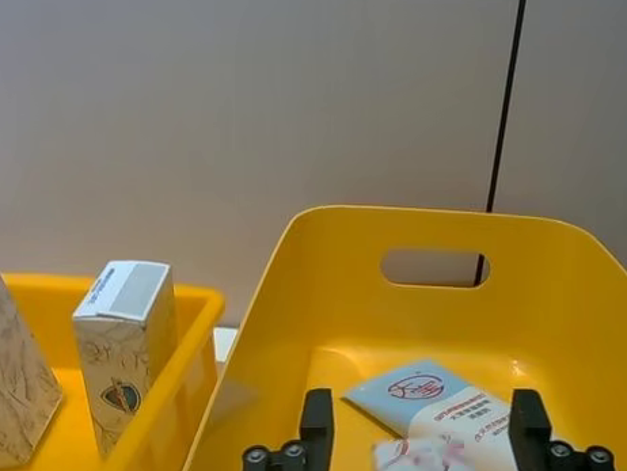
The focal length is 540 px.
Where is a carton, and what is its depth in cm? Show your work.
Location: (124, 319)
Edge pixels: (80, 361), (172, 351)
Span in pixels = sqrt((172 - 80)^2 + (361 - 351)^2) = 93 px
True span: about 4.8 cm
Distance from the camera = focal length * true span / span in pixels = 540 * 4.8 / 93 = 27.9 cm
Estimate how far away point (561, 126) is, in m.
0.354
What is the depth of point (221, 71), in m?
0.344
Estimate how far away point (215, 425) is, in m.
0.184
